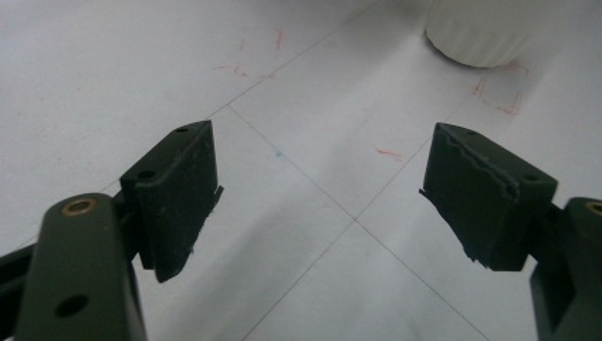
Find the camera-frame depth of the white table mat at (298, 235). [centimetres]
13.9 cm
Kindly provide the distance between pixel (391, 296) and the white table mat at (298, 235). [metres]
0.047 m
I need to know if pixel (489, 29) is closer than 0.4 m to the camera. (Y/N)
Y
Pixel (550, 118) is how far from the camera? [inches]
7.1 in
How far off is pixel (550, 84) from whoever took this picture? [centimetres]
19.2 cm
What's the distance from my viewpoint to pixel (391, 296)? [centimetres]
12.9 cm
